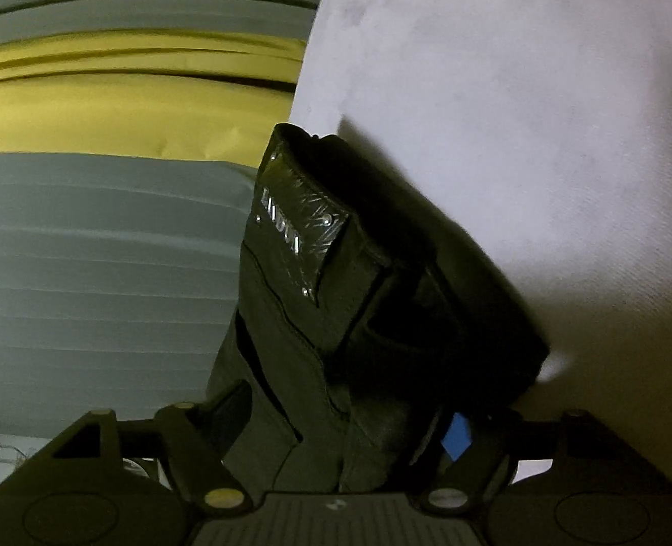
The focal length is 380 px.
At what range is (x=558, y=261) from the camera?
0.319 ft

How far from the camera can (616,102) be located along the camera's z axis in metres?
0.07

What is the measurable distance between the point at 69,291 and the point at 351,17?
1293 millimetres

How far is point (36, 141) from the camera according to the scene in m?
0.76

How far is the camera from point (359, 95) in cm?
22.4

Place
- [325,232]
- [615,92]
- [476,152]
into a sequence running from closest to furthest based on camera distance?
[615,92]
[476,152]
[325,232]

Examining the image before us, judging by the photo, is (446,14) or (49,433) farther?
(49,433)

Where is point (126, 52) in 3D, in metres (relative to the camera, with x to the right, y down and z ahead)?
(-0.553, -0.598, 0.759)

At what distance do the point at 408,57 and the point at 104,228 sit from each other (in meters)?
1.11

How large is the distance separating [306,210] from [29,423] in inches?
89.29

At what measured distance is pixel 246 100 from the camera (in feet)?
2.88

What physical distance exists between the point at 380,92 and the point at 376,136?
0.03 meters

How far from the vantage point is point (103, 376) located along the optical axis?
1.37 metres

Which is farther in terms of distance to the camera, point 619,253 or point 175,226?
point 175,226

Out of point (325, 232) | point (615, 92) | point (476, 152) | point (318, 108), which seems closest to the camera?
point (615, 92)

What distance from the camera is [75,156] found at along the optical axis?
834 mm

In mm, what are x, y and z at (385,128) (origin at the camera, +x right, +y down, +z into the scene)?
(27, -79, 193)

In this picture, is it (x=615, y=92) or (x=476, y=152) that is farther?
(x=476, y=152)

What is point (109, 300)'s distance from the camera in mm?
1158

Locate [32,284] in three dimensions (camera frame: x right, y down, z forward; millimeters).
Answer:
(-1072, 21, 1009)

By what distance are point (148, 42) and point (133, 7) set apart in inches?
4.72

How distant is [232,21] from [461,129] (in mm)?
967

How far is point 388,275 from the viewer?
12.2 centimetres
